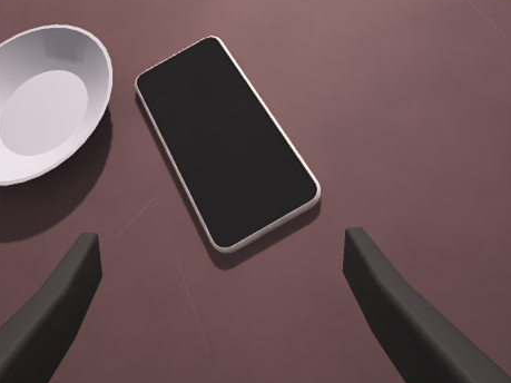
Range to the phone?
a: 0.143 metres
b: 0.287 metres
b
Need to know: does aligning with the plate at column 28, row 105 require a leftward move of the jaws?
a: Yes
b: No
a
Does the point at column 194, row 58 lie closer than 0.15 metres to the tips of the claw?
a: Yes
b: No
b
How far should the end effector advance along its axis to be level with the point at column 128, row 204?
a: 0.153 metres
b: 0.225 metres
a
